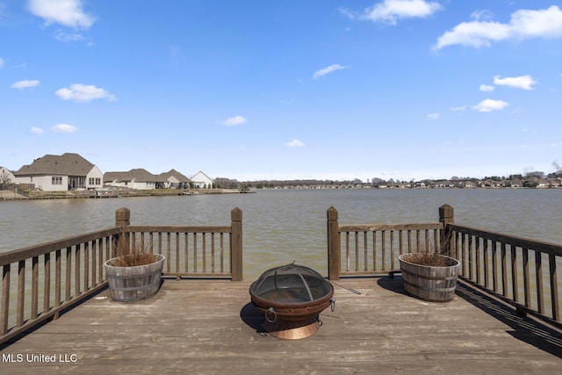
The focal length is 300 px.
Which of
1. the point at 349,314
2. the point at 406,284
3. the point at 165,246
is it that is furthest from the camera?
the point at 165,246

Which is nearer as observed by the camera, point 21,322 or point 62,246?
point 21,322

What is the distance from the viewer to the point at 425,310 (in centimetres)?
430

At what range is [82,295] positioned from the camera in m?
4.63

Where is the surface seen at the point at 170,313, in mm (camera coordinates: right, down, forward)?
(-1569, 1800, 4246)

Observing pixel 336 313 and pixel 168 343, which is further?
pixel 336 313

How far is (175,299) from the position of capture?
4.84 meters

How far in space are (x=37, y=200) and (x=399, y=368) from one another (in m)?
60.6

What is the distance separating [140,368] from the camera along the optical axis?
116 inches

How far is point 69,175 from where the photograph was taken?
5828 cm

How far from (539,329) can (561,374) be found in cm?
111

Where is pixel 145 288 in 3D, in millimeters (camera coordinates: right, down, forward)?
(-2145, 1596, 4715)

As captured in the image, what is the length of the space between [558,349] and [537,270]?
99 cm

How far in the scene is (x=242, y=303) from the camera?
460 centimetres

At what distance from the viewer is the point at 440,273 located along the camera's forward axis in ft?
14.7

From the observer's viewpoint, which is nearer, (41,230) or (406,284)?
(406,284)

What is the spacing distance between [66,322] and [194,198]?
6848 cm

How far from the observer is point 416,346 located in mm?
3324

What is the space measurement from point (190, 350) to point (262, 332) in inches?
33.9

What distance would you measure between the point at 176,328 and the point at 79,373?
1117mm

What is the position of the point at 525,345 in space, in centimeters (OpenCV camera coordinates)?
(273, 176, 332)

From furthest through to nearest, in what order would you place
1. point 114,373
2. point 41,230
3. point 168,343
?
point 41,230 → point 168,343 → point 114,373

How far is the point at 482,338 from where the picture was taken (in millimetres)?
3488
